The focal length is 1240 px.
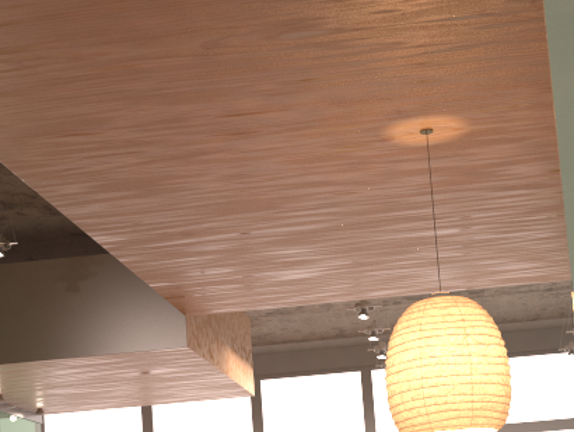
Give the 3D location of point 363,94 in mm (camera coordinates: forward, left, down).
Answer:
(3904, -238, -367)

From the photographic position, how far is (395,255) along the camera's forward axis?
5.88 meters

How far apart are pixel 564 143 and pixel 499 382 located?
8.49 feet

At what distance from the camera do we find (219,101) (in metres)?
3.89

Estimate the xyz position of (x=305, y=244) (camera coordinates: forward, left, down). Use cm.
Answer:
(558, -9, 13)

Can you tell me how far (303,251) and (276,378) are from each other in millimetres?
5655

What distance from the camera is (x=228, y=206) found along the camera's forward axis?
4.96 meters

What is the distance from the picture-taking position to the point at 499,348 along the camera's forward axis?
3917mm

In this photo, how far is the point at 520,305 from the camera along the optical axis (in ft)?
33.7

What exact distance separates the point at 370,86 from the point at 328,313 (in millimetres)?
6366

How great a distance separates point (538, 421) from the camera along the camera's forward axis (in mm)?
10749

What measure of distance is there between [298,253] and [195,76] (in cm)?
212

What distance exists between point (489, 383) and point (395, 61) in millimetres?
1026

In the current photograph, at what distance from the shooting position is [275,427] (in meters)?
11.1

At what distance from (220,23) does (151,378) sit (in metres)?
4.73

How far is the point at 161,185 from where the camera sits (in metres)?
4.65

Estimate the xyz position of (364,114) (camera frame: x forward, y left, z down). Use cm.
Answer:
(407, -25, -32)

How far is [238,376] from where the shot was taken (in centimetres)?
834
